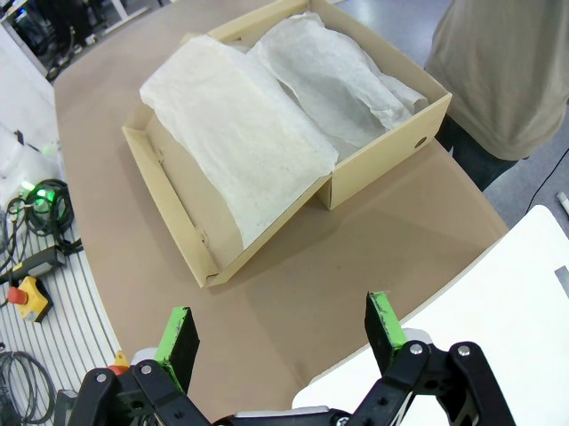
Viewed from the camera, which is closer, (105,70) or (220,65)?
(220,65)

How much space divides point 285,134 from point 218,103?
0.133m

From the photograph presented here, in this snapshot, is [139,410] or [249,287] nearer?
[139,410]

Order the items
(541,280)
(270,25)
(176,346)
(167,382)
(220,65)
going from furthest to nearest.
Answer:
(270,25) > (220,65) > (541,280) > (176,346) > (167,382)

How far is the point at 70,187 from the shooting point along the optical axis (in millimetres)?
530

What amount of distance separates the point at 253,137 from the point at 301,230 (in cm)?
14.5

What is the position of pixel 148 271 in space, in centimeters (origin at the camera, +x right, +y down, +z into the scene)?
(-20.7, 7.8, 45.4)

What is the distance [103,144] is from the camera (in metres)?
0.555

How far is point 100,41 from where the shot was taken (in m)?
2.126

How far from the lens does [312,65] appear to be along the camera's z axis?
44.4 cm

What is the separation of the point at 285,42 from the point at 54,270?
0.699 m

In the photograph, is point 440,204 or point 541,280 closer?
point 541,280

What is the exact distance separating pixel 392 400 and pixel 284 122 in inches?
13.59

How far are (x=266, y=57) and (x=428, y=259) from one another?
1.309 feet

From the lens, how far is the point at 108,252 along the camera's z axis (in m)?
0.471

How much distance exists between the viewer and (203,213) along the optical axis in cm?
47.6

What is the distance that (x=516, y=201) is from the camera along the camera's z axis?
4.110 feet

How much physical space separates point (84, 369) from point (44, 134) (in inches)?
66.67

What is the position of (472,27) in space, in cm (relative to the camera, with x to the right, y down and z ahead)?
(31.5, -32.3, 40.6)

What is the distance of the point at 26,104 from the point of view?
1.317 metres

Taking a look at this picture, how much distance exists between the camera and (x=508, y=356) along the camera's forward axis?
0.237 meters

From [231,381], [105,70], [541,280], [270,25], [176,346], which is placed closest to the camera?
[176,346]

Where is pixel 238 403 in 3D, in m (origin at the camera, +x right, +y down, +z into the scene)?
(-0.061, 0.244, 0.376)
